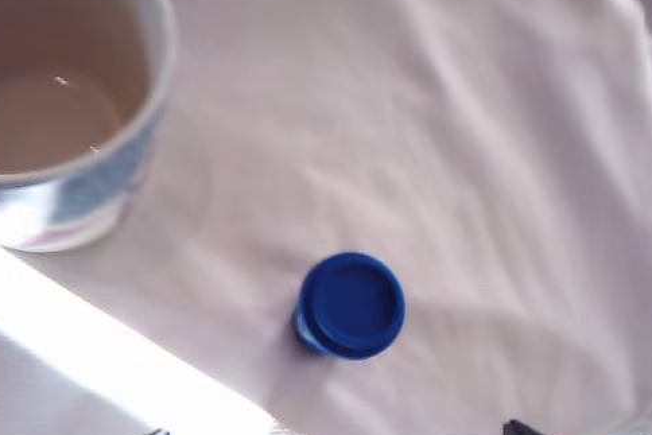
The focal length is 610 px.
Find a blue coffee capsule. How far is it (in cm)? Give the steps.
Position in the image: (350, 303)
Endpoints: (300, 295), (404, 316)
Apparent span = √((404 − 300)² + (316 − 295)²) = 106 px
Real span ≈ 3.4 cm
Distance = focal length × real span ÷ apparent span = 610 × 3.4 ÷ 106 = 19.6 cm
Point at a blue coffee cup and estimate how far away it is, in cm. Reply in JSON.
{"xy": [24, 108], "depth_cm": 20.4}
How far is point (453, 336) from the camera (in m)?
0.239
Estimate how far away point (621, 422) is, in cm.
26.0
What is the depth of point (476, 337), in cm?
24.1
